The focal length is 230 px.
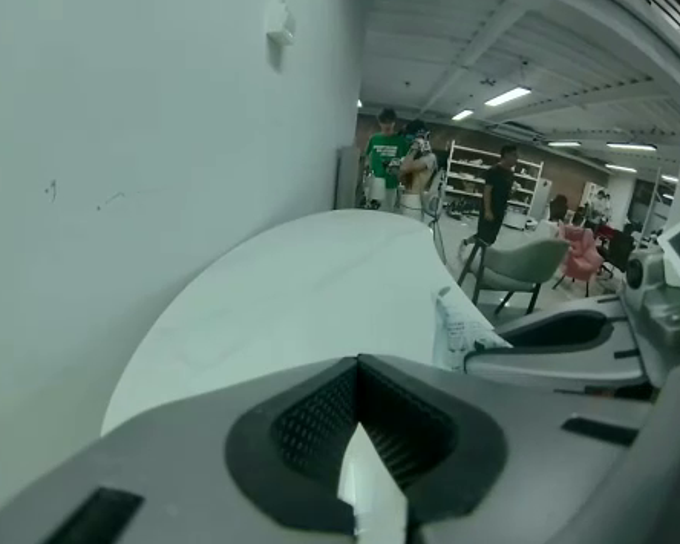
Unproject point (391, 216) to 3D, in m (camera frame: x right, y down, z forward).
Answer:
(0.220, -0.236, 0.956)

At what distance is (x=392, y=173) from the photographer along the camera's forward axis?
1911 millimetres

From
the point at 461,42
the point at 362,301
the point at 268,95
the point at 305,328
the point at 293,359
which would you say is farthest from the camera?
the point at 461,42

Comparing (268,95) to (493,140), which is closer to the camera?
(268,95)

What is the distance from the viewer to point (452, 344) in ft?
0.477

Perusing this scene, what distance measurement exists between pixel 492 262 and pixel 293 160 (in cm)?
110.8

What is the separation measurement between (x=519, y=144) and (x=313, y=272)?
220.53 inches

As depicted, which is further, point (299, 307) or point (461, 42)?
point (461, 42)

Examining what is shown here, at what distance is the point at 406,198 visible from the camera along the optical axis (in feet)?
6.014

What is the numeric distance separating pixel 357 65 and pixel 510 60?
223.6 cm

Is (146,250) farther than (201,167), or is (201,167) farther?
(201,167)

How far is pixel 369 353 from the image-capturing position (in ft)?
1.040

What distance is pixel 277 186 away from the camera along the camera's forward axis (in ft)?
2.356

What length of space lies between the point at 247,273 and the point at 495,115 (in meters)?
5.499

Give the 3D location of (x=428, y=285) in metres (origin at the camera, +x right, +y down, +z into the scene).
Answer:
(0.190, 0.033, 0.483)

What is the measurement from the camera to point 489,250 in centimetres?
110.2

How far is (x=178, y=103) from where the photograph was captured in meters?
0.272

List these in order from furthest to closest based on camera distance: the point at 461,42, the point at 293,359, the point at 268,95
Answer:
the point at 461,42 → the point at 268,95 → the point at 293,359

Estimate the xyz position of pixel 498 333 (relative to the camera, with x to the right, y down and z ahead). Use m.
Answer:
(0.108, 0.045, 0.138)

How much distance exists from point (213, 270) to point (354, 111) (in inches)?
81.95

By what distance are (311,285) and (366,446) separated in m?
0.292

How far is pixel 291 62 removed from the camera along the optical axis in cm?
55.8

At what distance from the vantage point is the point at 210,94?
0.327 metres
